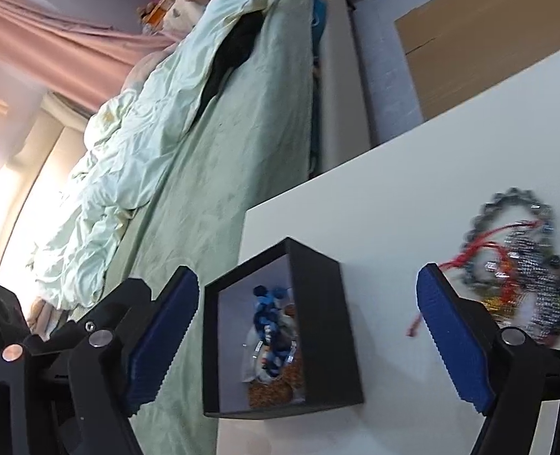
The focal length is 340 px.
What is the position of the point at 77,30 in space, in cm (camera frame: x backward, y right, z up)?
(-152.9, -126.3, 111.9)

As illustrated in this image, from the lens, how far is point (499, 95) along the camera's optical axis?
0.673ft

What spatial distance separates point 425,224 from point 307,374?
0.130m

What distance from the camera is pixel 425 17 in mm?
966

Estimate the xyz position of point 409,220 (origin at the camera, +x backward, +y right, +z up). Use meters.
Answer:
(-0.239, 0.095, 0.004)

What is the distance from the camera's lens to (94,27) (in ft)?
5.137

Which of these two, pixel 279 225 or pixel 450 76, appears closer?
pixel 279 225

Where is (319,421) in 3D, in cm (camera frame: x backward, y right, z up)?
(-22.6, 2.7, -14.8)

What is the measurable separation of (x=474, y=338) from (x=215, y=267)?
1.240ft

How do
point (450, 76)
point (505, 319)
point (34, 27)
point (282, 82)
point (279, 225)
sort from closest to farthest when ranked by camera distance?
point (505, 319), point (279, 225), point (282, 82), point (450, 76), point (34, 27)

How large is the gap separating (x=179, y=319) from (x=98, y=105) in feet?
8.297

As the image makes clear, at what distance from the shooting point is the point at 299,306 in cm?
21.2

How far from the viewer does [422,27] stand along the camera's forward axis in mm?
960

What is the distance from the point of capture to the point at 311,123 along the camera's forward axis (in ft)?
2.186

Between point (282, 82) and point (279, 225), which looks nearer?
point (279, 225)

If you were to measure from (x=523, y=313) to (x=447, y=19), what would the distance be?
1.120m

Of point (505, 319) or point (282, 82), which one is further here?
point (282, 82)

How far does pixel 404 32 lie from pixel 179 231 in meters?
1.049

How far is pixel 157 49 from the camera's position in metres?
1.689

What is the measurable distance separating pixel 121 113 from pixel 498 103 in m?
1.521

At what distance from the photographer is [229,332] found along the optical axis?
11.32 inches

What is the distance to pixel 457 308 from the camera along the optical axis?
85mm

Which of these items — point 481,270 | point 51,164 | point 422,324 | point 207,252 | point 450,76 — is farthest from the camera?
point 51,164
